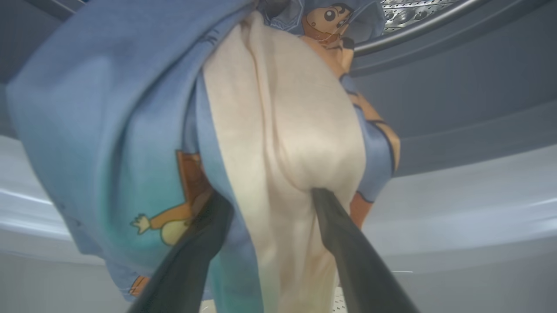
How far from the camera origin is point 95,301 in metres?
0.29

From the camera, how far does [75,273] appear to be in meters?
0.30
